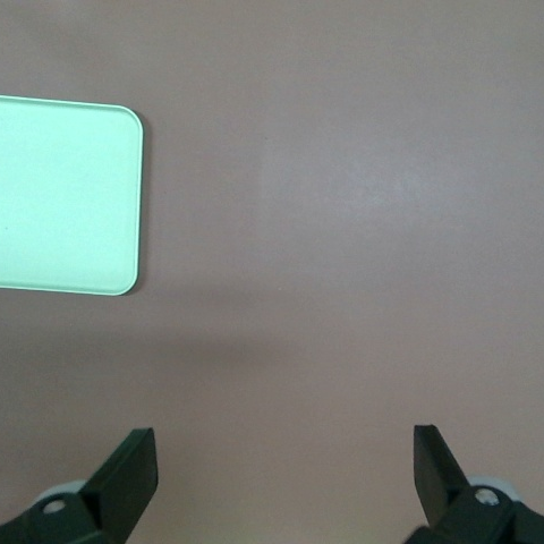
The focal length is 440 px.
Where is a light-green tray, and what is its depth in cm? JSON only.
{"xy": [45, 170], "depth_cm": 61.3}
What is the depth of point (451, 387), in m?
0.660
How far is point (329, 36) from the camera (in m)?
0.606
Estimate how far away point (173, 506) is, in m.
0.668
